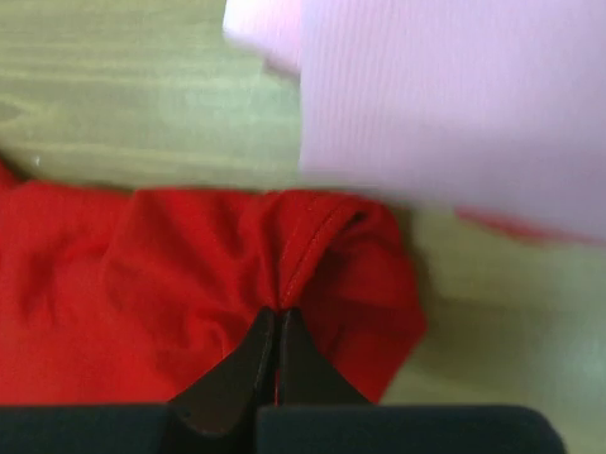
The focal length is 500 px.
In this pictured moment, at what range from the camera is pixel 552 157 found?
62 mm

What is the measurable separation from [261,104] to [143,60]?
48mm

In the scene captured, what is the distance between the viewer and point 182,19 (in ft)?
0.55

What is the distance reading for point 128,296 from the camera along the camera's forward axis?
6.93 inches

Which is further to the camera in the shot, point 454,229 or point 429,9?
point 454,229

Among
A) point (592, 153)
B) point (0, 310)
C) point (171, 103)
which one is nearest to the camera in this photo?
point (592, 153)

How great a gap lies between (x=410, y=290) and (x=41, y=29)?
167 mm

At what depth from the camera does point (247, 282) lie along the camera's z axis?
6.30 inches

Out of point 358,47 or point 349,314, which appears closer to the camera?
point 358,47

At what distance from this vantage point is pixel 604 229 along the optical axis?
6.3 centimetres

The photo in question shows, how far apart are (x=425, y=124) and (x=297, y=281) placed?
81mm

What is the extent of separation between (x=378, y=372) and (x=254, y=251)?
0.06 m

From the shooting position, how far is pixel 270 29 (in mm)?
80

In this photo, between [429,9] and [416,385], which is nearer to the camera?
[429,9]

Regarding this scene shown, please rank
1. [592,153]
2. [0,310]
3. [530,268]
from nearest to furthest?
[592,153] → [530,268] → [0,310]

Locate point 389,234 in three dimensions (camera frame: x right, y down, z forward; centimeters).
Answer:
(2.5, 0.2, 14.7)

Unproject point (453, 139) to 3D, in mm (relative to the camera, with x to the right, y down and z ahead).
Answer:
(20, -12, 67)

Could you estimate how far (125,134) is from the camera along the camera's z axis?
7.29 inches

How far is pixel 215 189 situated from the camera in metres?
0.17

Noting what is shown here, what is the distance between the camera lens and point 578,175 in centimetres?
6.1

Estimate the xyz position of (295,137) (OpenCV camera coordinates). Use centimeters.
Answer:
(-0.2, -2.8, 16.0)

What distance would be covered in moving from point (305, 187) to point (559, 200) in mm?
103
